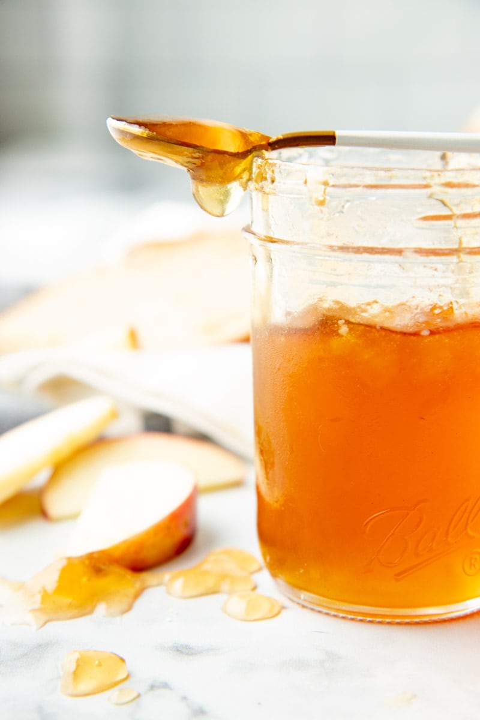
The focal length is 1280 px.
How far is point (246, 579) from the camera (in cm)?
33.3
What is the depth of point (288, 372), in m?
0.308
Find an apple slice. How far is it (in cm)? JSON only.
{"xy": [131, 449], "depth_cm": 39.6}
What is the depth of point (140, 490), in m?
0.357
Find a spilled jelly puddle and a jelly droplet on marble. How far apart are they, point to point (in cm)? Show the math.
Spilled jelly puddle: pixel (91, 672), depth ≈ 29.2 cm
Jelly droplet on marble: pixel (215, 575), depth ≈ 33.5 cm
Offset across the image ≈ 3.1 cm
Depth offset = 33.5 - 29.2 = 4.3 cm
Distance = sqrt(offset across the image^2 + depth offset^2) = sqrt(3.1^2 + 4.3^2) = 5.3 cm
